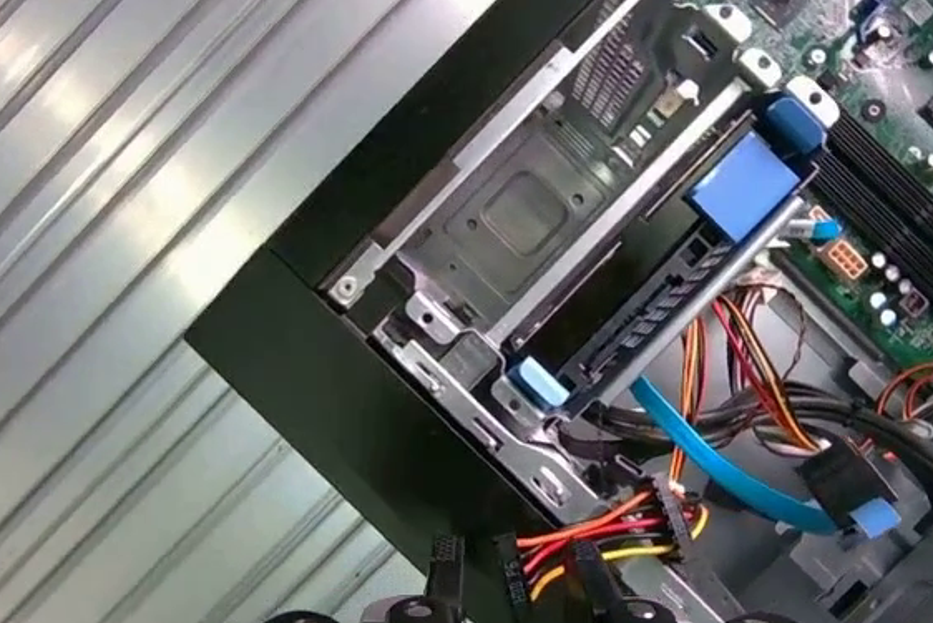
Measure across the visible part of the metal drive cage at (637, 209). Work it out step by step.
Actual size ~ 13.7 cm
Endpoints: (444, 409), (776, 67)
Apparent size = sqrt((776 - 444)**2 + (409 - 67)**2) = 477 px
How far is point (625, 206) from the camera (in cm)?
19.6
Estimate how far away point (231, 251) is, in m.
0.359
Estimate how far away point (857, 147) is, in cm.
32.0
